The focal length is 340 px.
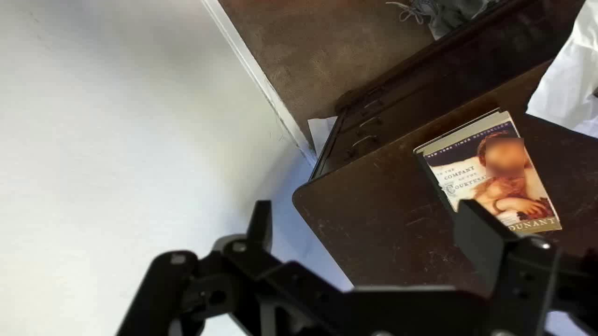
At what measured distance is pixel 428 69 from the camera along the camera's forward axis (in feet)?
3.42

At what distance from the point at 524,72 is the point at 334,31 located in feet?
3.05

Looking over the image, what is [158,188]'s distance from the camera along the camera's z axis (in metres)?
0.78

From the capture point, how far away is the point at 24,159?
0.57 meters

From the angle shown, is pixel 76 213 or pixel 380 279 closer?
pixel 76 213

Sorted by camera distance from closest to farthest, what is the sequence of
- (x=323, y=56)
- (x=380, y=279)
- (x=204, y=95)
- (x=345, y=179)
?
(x=345, y=179) < (x=380, y=279) < (x=204, y=95) < (x=323, y=56)

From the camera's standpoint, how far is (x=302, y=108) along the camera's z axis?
1.52m

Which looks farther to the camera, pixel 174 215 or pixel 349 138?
pixel 349 138

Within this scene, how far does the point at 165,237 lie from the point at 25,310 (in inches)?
10.72

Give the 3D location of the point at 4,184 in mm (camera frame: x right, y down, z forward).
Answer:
(-462, 21, 535)

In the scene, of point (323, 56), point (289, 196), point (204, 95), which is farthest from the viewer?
point (323, 56)

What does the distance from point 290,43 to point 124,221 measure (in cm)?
99.5

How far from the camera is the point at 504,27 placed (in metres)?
0.91

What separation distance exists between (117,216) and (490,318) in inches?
28.32

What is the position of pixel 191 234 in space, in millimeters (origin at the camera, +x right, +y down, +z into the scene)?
(-257, 149, 802)

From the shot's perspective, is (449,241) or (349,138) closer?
(449,241)

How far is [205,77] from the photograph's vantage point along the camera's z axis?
3.698 ft

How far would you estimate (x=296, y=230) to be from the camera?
3.958 ft

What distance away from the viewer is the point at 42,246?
54.5cm

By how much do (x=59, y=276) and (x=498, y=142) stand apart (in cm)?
72.0

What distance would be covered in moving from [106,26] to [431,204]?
0.87m

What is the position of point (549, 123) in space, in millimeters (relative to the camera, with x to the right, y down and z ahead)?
(383, -72, 530)

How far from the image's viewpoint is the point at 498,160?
541 mm
